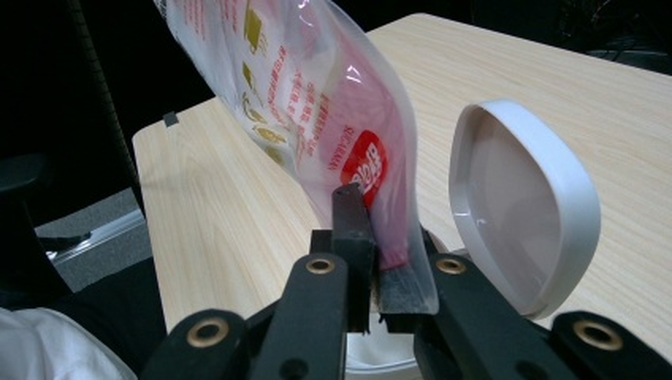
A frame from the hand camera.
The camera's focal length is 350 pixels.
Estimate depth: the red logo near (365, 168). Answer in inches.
4.1 in
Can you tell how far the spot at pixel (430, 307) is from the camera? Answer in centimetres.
6.6 cm
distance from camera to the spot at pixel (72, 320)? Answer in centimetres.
37.1 cm
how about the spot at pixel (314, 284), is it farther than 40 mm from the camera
yes
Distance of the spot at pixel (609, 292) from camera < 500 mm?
yes
